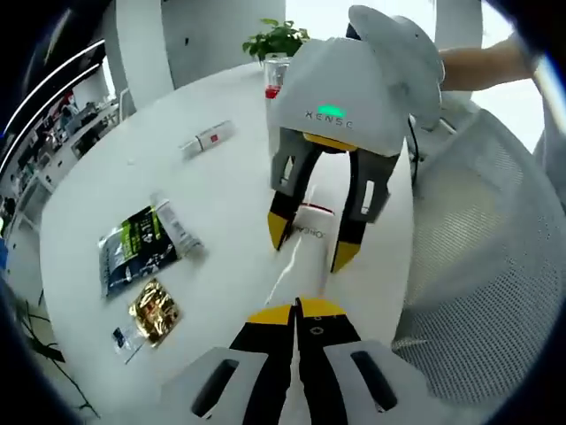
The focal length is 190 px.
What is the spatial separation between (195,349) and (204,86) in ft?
3.393

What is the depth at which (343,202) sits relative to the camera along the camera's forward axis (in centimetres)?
24.7

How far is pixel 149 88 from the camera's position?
1.634 meters

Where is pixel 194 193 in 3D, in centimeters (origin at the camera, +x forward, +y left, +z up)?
(25.9, 14.0, 2.9)

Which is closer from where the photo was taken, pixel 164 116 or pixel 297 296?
pixel 297 296

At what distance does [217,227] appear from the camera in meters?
0.222

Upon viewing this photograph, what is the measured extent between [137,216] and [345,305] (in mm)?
313

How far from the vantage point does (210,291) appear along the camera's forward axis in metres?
0.173

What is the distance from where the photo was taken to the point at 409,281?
17.5 cm

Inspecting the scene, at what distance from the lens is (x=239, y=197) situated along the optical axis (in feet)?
0.828

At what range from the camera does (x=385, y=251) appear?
200mm

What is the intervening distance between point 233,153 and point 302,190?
0.683 feet

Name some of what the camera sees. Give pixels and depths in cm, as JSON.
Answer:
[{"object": "dark sachet", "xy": [135, 248], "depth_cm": 19.3}, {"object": "white tube", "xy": [305, 252], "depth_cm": 20.1}, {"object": "tabletop", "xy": [221, 187], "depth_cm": 26.6}]

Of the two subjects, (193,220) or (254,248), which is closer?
(254,248)

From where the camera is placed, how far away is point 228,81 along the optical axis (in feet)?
2.456

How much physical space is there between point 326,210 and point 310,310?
0.525 ft

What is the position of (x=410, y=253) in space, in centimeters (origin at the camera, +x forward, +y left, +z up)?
(19.5, -15.8, -5.2)

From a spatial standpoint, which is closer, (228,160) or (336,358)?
(336,358)
